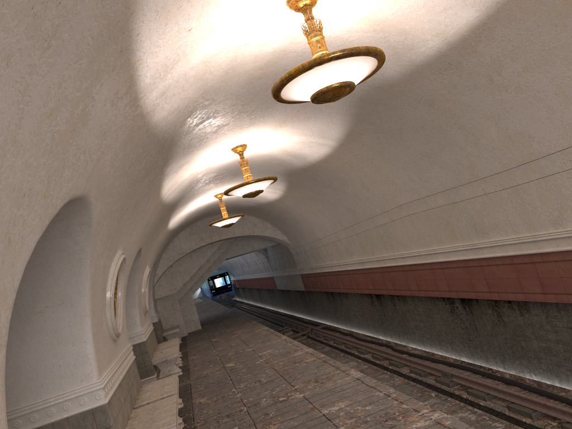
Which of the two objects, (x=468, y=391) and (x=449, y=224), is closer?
(x=468, y=391)

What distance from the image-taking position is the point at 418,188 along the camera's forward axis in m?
8.53

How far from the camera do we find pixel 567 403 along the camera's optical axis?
254 inches

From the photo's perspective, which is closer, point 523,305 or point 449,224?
point 523,305

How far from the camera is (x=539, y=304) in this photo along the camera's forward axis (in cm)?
694

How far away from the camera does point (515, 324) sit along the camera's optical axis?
7.58 meters

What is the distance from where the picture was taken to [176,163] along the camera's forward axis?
7471 millimetres

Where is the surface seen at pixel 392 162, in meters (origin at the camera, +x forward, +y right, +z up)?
(8.51, 1.83, 0.89)

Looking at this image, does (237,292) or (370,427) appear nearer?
(370,427)

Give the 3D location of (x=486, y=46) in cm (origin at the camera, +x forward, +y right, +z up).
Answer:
(501, 203, 170)

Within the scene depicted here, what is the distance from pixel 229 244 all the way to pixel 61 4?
61.3 ft

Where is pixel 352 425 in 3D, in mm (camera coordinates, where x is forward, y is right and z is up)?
(5194, 700, -2217)

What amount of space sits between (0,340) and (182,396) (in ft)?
22.4

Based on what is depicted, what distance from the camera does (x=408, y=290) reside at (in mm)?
10590

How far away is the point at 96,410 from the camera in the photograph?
5171 millimetres

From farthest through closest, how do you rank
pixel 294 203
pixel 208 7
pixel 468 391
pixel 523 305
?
pixel 294 203 → pixel 468 391 → pixel 523 305 → pixel 208 7

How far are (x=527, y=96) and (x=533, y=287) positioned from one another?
9.29 ft

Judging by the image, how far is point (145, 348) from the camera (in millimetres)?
10992

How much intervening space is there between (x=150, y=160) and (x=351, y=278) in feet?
29.5

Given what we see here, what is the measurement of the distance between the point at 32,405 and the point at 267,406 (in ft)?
9.75

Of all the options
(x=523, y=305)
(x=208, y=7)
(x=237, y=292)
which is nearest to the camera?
(x=208, y=7)

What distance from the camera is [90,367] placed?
5.22 metres

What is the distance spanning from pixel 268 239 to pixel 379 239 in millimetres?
10253
